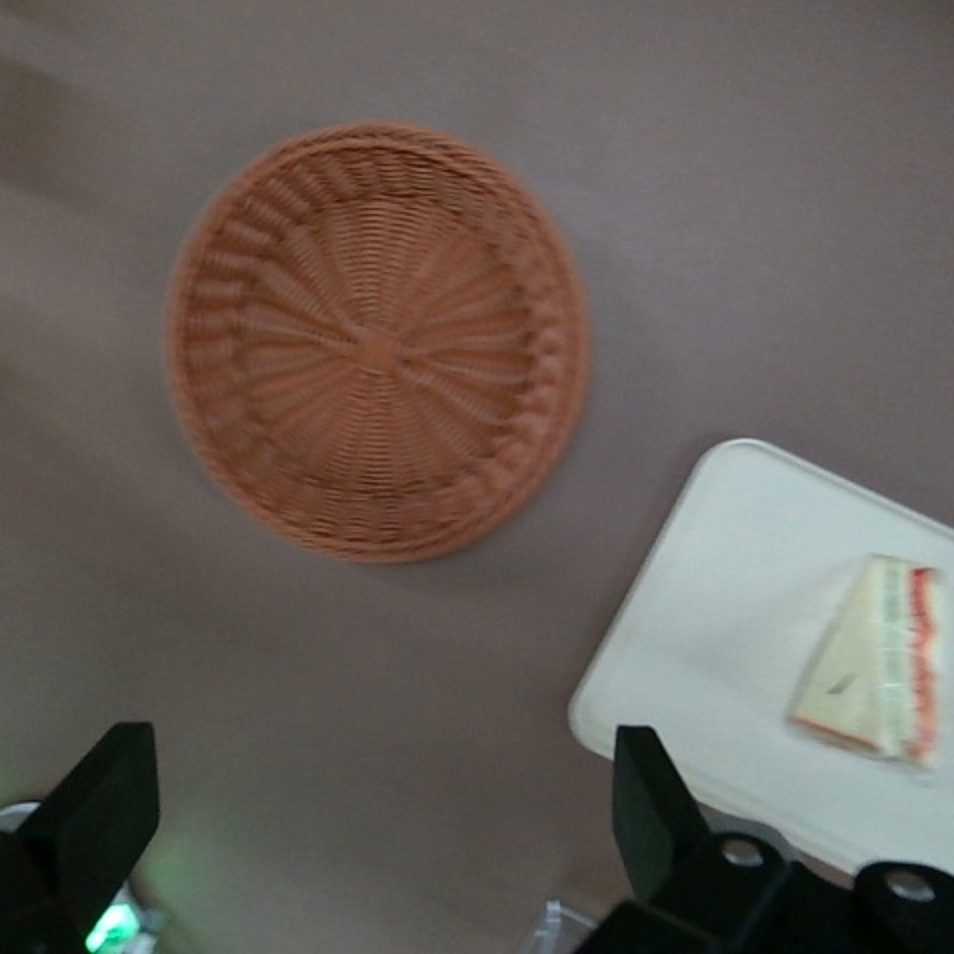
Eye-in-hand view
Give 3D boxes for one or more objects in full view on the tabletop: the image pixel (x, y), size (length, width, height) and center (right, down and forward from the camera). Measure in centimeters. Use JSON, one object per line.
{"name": "round wicker basket", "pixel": [379, 341], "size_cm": [28.4, 28.3, 5.8], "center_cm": [-7.0, -8.8, 54.9]}

